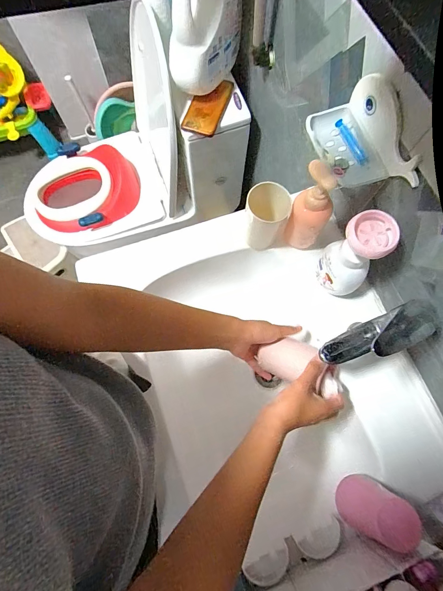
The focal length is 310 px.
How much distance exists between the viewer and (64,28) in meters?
1.057

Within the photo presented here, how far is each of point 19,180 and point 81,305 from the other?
1.498m

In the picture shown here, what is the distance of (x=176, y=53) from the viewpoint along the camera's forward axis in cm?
58.7

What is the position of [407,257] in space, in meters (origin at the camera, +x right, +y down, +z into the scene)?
(0.266, -0.054, 0.437)

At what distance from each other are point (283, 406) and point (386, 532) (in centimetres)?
18.5

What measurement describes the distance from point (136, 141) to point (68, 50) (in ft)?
1.611

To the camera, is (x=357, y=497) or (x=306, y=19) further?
(x=306, y=19)

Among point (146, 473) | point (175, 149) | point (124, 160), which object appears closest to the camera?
point (146, 473)

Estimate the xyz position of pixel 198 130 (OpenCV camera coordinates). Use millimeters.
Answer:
(-51, -362, 670)

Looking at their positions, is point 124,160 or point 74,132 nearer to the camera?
point 124,160

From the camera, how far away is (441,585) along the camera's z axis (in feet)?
1.078

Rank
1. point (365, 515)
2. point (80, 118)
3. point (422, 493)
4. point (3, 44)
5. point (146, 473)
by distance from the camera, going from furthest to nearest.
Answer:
point (80, 118) > point (3, 44) > point (422, 493) > point (365, 515) > point (146, 473)

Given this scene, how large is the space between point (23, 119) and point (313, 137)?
139.3 cm

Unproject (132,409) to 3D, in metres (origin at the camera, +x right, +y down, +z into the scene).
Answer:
(-0.105, 0.135, 0.361)

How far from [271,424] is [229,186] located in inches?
27.02

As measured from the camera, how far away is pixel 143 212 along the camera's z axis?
99.1 centimetres

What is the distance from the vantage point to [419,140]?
367 millimetres

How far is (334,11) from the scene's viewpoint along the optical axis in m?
0.413

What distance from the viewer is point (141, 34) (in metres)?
0.762

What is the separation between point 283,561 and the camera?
406 mm

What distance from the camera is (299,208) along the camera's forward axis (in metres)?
0.478

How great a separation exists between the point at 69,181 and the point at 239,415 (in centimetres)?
88.0

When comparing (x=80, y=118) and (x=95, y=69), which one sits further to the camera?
(x=80, y=118)
